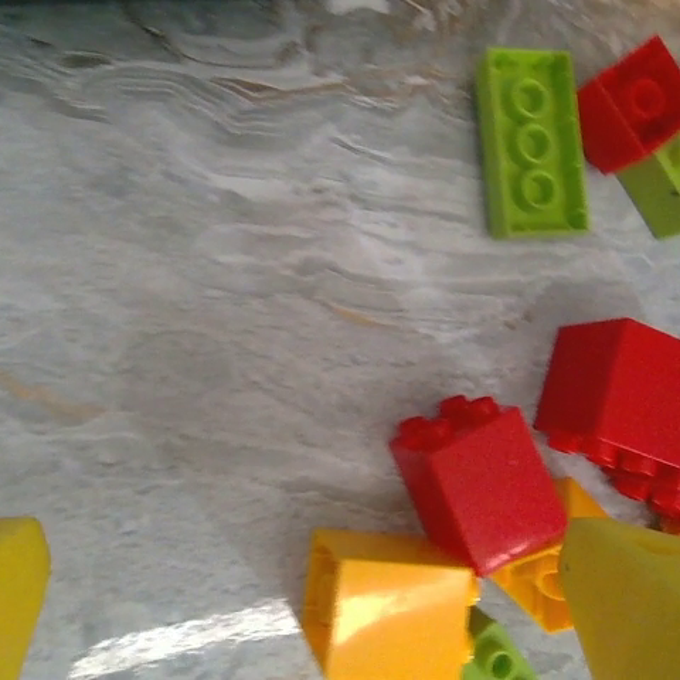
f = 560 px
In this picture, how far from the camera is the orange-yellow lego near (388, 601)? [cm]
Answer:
The z-distance from the camera to the orange-yellow lego near (388, 601) is 14.6 centimetres.
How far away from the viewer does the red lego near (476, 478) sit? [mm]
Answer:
The camera is separated from the red lego near (476, 478) by 154 millimetres.
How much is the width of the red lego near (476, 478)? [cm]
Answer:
Edge to edge, the red lego near (476, 478) spans 4.1 centimetres.
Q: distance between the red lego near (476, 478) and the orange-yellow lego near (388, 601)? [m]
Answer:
A string stretched from the red lego near (476, 478) to the orange-yellow lego near (388, 601) would measure 0.041 metres.
